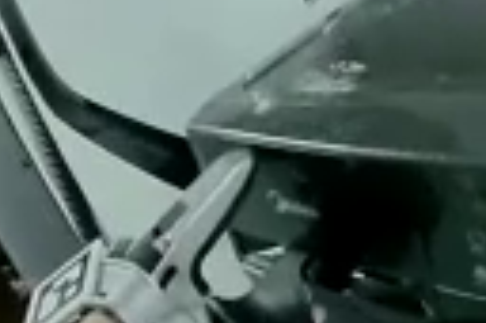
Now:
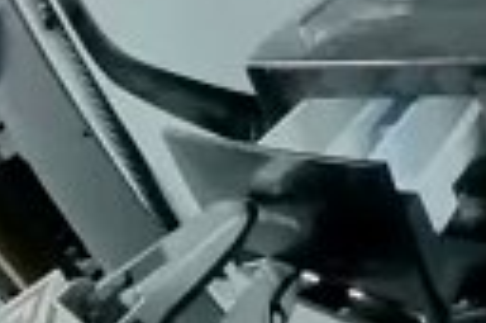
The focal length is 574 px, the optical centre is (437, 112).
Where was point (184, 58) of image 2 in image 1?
[128, 99]
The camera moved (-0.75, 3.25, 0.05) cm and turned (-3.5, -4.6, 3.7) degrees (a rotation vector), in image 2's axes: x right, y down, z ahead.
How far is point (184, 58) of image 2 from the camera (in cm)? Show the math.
Same point in image 1: (128, 99)
Lens distortion: too large to triangulate
Depth ≈ 65.3 cm
